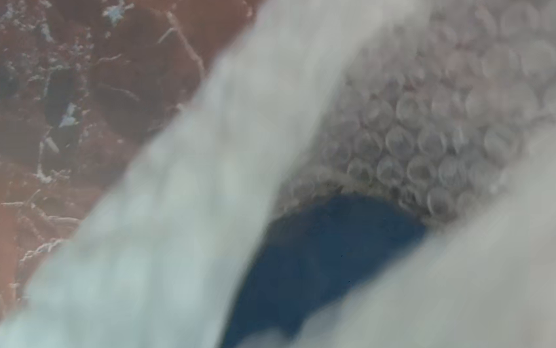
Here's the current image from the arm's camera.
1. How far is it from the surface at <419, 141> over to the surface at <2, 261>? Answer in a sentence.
They're about 27.9 centimeters apart.
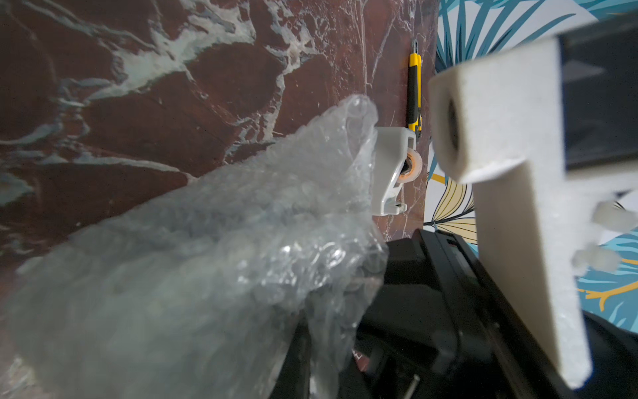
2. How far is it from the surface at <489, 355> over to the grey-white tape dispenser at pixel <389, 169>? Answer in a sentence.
They're about 25.0 centimeters apart.
